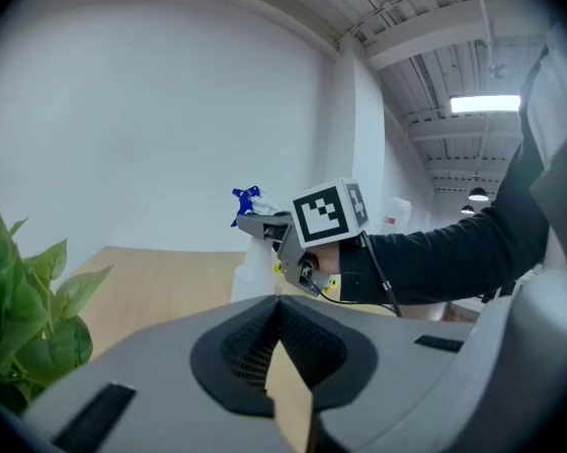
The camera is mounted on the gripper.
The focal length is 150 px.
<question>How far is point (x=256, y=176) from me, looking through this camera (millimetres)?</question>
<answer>902 mm</answer>
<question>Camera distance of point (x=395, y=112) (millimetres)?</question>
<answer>1411 mm</answer>
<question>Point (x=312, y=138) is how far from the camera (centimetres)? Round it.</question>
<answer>106 cm</answer>
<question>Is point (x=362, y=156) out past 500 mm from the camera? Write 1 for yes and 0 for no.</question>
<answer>1</answer>
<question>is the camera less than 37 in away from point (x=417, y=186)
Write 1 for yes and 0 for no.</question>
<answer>0</answer>
